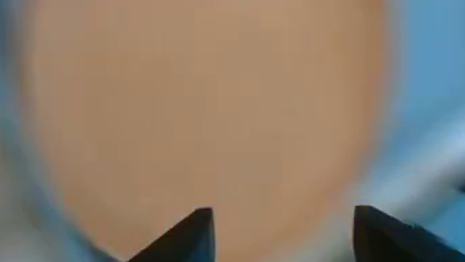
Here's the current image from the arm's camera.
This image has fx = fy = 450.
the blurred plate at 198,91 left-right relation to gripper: left
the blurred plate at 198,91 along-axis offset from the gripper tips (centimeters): 16.9
